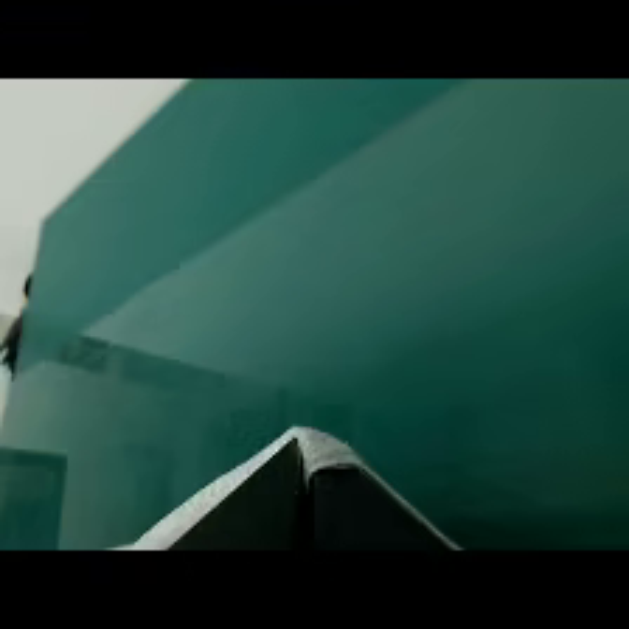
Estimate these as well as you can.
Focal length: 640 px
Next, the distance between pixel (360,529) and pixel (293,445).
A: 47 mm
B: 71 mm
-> A
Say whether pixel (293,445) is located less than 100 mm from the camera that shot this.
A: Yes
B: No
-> B
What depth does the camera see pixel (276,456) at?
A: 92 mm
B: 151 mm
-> B
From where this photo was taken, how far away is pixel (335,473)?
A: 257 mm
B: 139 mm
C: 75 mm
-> B
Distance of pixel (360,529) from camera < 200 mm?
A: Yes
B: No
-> A
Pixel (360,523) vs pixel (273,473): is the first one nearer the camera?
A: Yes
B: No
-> A
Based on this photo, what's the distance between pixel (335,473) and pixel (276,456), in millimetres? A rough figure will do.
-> 18 mm.
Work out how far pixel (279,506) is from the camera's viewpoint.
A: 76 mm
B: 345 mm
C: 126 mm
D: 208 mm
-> C
